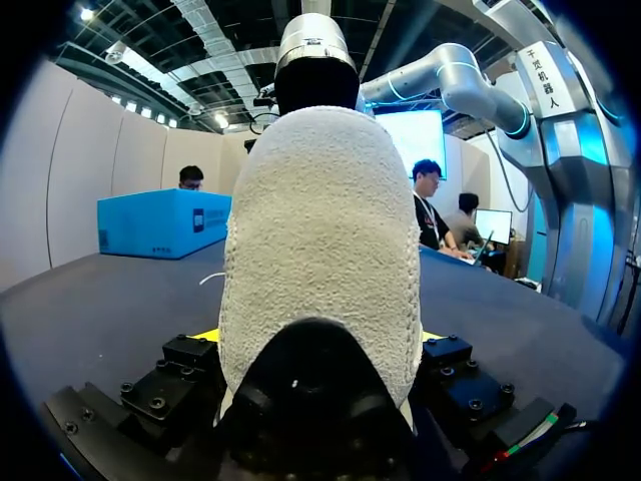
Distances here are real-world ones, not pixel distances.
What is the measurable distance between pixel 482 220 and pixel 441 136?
1.244 metres

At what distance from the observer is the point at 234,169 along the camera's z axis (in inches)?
96.92

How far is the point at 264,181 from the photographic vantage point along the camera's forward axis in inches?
2.58

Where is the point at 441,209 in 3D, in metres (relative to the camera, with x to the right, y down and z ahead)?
(1.355, -0.392, 2.045)

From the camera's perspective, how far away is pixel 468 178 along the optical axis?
2.079 metres

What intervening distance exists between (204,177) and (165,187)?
54.6 centimetres

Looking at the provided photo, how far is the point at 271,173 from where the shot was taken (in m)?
0.065

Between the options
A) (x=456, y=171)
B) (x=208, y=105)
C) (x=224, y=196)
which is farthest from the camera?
(x=208, y=105)

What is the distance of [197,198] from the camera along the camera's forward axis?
1.411 ft

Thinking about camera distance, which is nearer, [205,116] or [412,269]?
[412,269]

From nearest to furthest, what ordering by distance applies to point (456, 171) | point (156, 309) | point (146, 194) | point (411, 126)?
point (156, 309) < point (146, 194) < point (411, 126) < point (456, 171)

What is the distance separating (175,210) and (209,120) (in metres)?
5.991

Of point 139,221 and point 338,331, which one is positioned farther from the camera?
point 139,221

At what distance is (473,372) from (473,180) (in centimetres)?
296.3

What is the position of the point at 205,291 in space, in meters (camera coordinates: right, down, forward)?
(-0.139, 0.056, 0.231)

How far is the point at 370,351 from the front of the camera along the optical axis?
0.053m

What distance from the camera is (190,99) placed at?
365.0 cm

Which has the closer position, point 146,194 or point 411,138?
point 146,194

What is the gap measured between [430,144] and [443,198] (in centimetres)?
76.2

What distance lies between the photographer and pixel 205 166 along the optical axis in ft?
7.528

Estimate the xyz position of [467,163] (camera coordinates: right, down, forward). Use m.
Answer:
(1.877, -1.030, 2.050)

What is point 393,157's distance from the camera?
0.227 feet

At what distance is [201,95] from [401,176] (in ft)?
19.867
